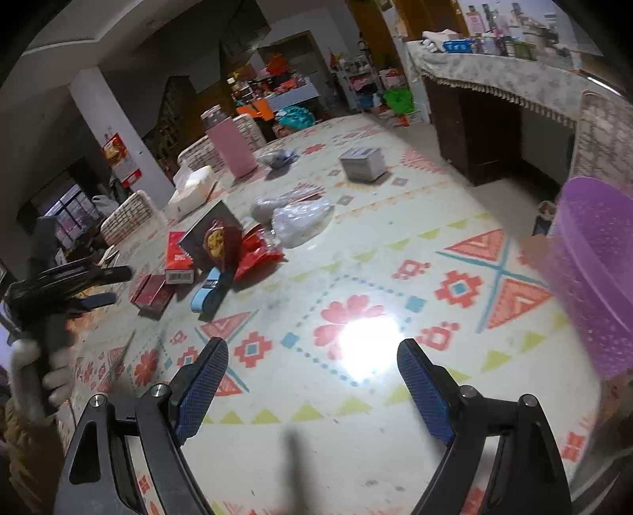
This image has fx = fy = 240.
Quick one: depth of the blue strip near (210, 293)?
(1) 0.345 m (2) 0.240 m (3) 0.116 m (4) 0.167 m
2
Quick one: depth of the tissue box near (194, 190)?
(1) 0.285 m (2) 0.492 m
2
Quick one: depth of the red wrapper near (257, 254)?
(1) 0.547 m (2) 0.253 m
2
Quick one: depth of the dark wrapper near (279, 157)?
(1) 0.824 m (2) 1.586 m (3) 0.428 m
3
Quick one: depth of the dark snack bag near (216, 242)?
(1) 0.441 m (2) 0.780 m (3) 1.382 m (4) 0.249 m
4
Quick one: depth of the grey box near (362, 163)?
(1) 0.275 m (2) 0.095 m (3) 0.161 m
1
